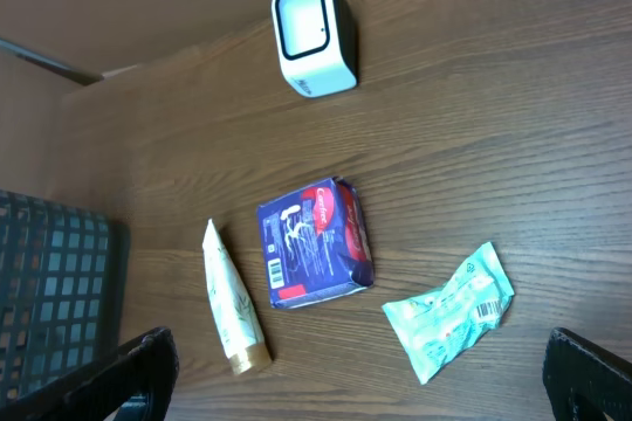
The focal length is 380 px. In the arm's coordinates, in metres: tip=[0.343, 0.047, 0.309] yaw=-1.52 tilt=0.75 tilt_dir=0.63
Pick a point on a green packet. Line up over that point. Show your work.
Green packet: pixel (440, 321)
Spot straight below the gripper: (504, 297)
Error right in the image ≈ -0.060 m
Error up in the image ≈ -0.024 m
Image right, in the arm's axes = (cos(yaw), sin(yaw)) = (cos(-1.52), sin(-1.52)) = (0.051, -0.999)
Image up, in the arm's axes = (-sin(yaw), cos(yaw)) = (0.999, 0.051)
Move = error right * image right + error up * image up = -0.060 * (0.051, -0.999) + (-0.024) * (0.999, 0.051) = (-0.027, 0.059) m
Goal = tip + move = (0.343, 0.047) + (-0.027, 0.059) = (0.316, 0.106) m
Distance to move = sqrt((-0.027)^2 + 0.059^2) = 0.065 m
Lined up already (within 0.02 m)? 0.065 >= 0.02, so no
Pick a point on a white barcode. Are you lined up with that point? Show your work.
White barcode: pixel (274, 263)
Spot straight below the gripper: (504, 297)
Error right in the image ≈ -0.250 m
Error up in the image ≈ 0.034 m
Image right, in the arm's axes = (cos(yaw), sin(yaw)) = (cos(-1.52), sin(-1.52)) = (0.051, -0.999)
Image up, in the arm's axes = (-sin(yaw), cos(yaw)) = (0.999, 0.051)
Move = error right * image right + error up * image up = -0.250 * (0.051, -0.999) + 0.034 * (0.999, 0.051) = (0.021, 0.251) m
Goal = tip + move = (0.343, 0.047) + (0.021, 0.251) = (0.364, 0.298) m
Distance to move = sqrt(0.021^2 + 0.251^2) = 0.252 m
Lined up (within 0.02 m)? 0.252 >= 0.02, so no
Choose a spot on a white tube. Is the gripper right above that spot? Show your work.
White tube: pixel (242, 340)
Spot straight below the gripper: (504, 297)
Error right in the image ≈ -0.306 m
Error up in the image ≈ -0.061 m
Image right, in the arm's axes = (cos(yaw), sin(yaw)) = (cos(-1.52), sin(-1.52)) = (0.051, -0.999)
Image up, in the arm's axes = (-sin(yaw), cos(yaw)) = (0.999, 0.051)
Move = error right * image right + error up * image up = -0.306 * (0.051, -0.999) + (-0.061) * (0.999, 0.051) = (-0.077, 0.303) m
Goal = tip + move = (0.343, 0.047) + (-0.077, 0.303) = (0.266, 0.350) m
Distance to move = sqrt((-0.077)^2 + 0.303^2) = 0.313 m
Lined up (within 0.02 m)? 0.313 >= 0.02, so no
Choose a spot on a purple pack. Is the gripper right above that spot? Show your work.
Purple pack: pixel (313, 234)
Spot straight below the gripper: (504, 297)
Error right in the image ≈ -0.192 m
Error up in the image ≈ 0.065 m
Image right, in the arm's axes = (cos(yaw), sin(yaw)) = (cos(-1.52), sin(-1.52)) = (0.051, -0.999)
Image up, in the arm's axes = (-sin(yaw), cos(yaw)) = (0.999, 0.051)
Move = error right * image right + error up * image up = -0.192 * (0.051, -0.999) + 0.065 * (0.999, 0.051) = (0.055, 0.195) m
Goal = tip + move = (0.343, 0.047) + (0.055, 0.195) = (0.398, 0.242) m
Distance to move = sqrt(0.055^2 + 0.195^2) = 0.203 m
Lined up (within 0.02 m)? 0.203 >= 0.02, so no
